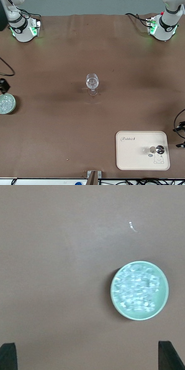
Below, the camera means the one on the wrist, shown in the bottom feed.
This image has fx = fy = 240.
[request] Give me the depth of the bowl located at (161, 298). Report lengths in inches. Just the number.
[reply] 22.2
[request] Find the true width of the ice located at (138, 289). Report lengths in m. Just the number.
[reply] 0.107
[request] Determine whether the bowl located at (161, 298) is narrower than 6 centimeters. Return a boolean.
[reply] False
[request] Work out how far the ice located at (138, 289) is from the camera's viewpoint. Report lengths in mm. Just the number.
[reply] 568
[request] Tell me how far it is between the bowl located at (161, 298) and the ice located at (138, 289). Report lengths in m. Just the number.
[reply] 0.057
